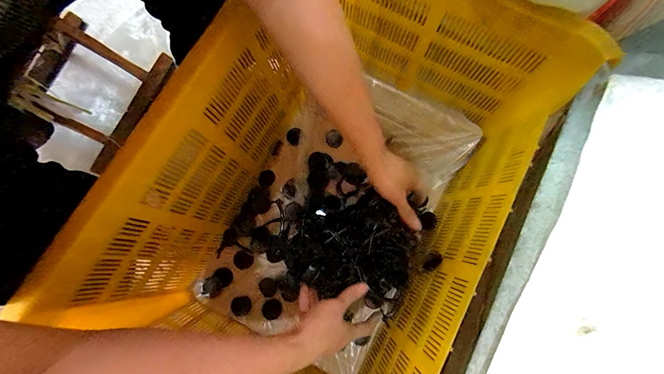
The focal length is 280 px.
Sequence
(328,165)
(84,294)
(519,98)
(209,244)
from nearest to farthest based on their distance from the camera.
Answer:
1. (84,294)
2. (519,98)
3. (209,244)
4. (328,165)

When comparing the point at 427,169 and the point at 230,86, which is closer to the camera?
the point at 230,86

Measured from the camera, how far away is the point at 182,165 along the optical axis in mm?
357

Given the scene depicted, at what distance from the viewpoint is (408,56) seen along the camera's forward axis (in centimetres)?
46.1

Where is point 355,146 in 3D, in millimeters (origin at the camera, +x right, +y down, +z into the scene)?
(30, -51, 357)

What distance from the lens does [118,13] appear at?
64.5cm

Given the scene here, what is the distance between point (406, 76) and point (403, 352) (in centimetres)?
43.9

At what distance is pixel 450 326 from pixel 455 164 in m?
0.292

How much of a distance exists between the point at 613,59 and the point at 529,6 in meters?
0.112

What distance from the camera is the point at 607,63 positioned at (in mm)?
333

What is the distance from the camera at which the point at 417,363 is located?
362 mm

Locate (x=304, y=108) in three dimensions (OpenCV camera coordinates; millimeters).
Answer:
(-55, -154, 557)

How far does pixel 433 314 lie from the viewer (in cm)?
38.5

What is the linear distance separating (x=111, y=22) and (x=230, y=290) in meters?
0.661

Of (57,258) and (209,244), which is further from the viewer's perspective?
(209,244)

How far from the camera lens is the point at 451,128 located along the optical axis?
1.655ft

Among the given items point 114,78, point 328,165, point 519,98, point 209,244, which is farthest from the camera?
point 114,78

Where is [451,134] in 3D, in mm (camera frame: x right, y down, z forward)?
(215, -95, 508)

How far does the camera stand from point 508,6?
1.085 ft

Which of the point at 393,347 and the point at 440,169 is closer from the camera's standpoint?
the point at 393,347

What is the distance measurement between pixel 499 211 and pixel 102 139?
712 millimetres

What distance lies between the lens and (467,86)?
1.509ft

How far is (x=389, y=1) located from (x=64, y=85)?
68.8cm
